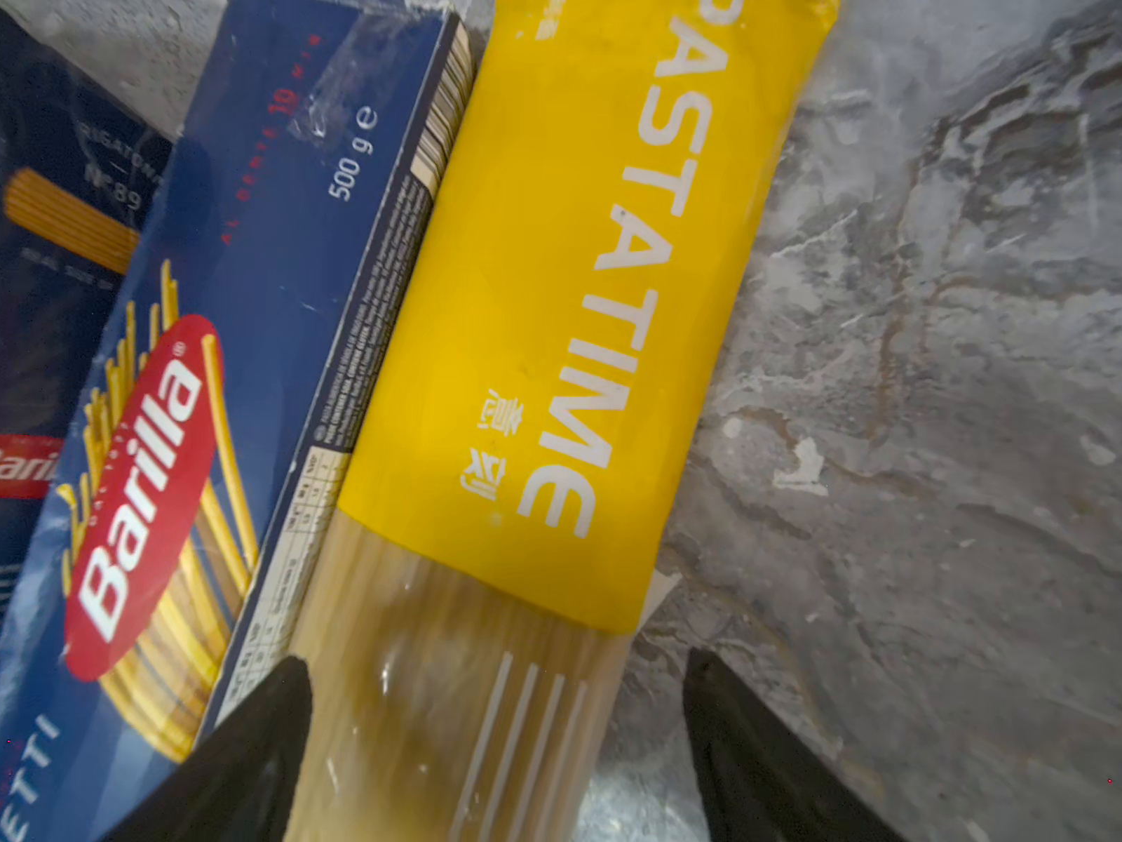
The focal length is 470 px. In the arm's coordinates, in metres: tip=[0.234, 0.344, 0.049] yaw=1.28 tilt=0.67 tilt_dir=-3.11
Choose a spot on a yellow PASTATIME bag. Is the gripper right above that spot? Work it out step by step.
Yellow PASTATIME bag: at (540, 390)
Spot straight below the gripper: (491, 672)
Offset right in the image ~ 0.010 m
Offset up in the image ~ 0.056 m
Image right, in the arm's axes = (cos(yaw), sin(yaw)) = (cos(1.28), sin(1.28)) = (0.287, 0.958)
Image up, in the arm's axes = (-sin(yaw), cos(yaw)) = (-0.958, 0.287)
Move = offset right * image right + offset up * image up = 0.010 * (0.287, 0.958) + 0.056 * (-0.958, 0.287) = (-0.051, 0.026) m
Goal = tip + move = (0.234, 0.344) + (-0.051, 0.026) = (0.183, 0.370) m
Length of the move = sqrt((-0.051)**2 + 0.026**2) = 0.057 m
Lined up (within 0.02 m)? 0.057 >= 0.02, so no
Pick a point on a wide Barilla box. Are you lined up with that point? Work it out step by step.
Wide Barilla box: at (198, 471)
Spot straight below the gripper: (491, 672)
Offset right in the image ~ -0.066 m
Offset up in the image ~ 0.040 m
Image right, in the arm's axes = (cos(yaw), sin(yaw)) = (cos(1.28), sin(1.28)) = (0.287, 0.958)
Image up, in the arm's axes = (-sin(yaw), cos(yaw)) = (-0.958, 0.287)
Move = offset right * image right + offset up * image up = -0.066 * (0.287, 0.958) + 0.040 * (-0.958, 0.287) = (-0.057, -0.052) m
Goal = tip + move = (0.234, 0.344) + (-0.057, -0.052) = (0.177, 0.292) m
Length of the move = sqrt((-0.057)**2 + (-0.052)**2) = 0.077 m
Lined up (within 0.02 m)? 0.077 >= 0.02, so no
